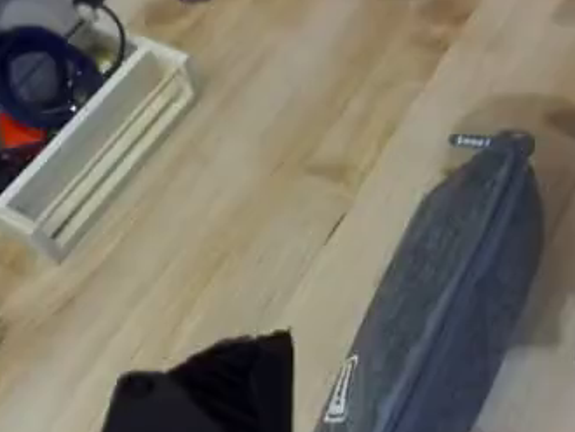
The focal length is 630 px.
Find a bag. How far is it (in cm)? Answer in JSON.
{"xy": [420, 370], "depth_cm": 29.8}
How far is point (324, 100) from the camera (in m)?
0.503
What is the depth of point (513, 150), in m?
0.369
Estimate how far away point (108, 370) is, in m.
0.420
